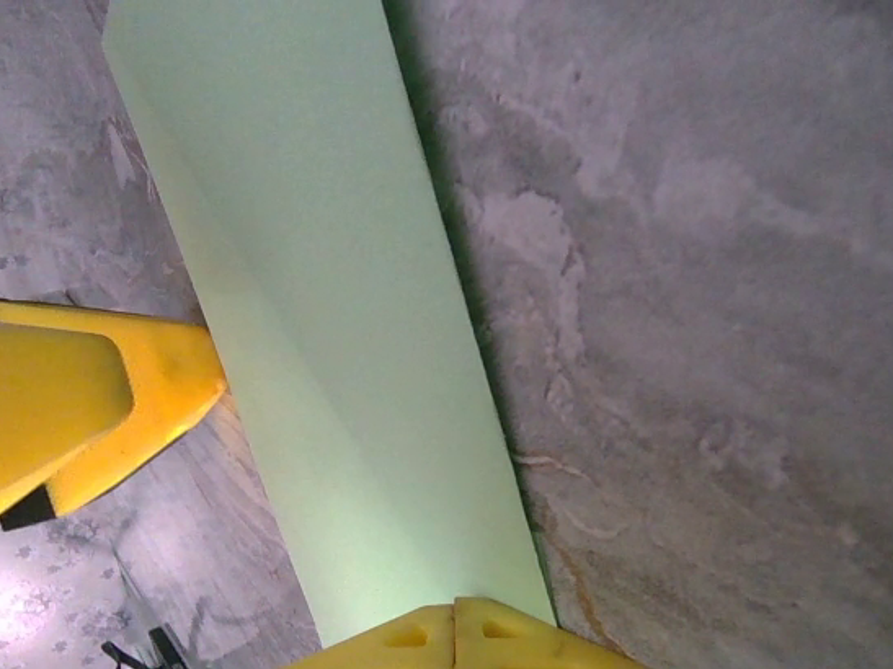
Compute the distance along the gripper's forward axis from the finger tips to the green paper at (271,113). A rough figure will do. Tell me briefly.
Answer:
Estimated 3 cm.
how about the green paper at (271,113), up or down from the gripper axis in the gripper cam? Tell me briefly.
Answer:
I'd say up.
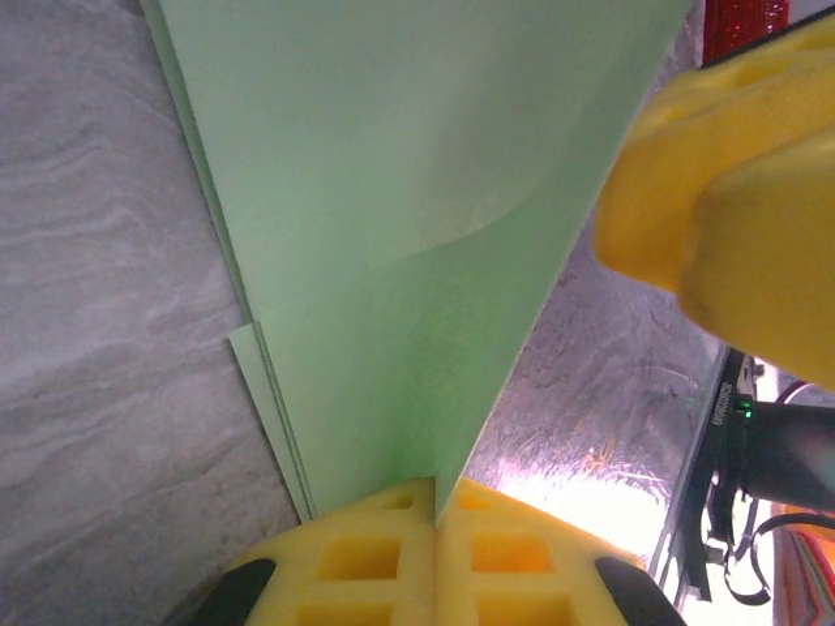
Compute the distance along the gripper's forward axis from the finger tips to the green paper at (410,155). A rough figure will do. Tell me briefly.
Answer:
Estimated 3 cm.
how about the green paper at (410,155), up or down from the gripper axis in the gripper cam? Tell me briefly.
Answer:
I'd say up.
